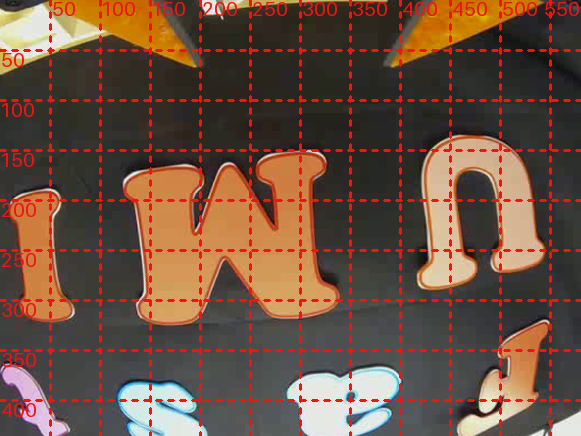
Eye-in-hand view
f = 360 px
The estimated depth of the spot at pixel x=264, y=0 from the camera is 0.61 metres.
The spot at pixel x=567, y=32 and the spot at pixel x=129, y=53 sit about 1.06 metres from each other.
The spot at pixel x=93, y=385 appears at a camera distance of 0.61 metres.
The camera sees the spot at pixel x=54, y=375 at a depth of 0.61 metres.
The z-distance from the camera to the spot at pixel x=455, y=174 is 0.62 metres.
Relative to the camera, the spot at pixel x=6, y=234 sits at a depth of 0.60 metres.
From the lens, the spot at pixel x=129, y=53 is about 0.60 metres away.
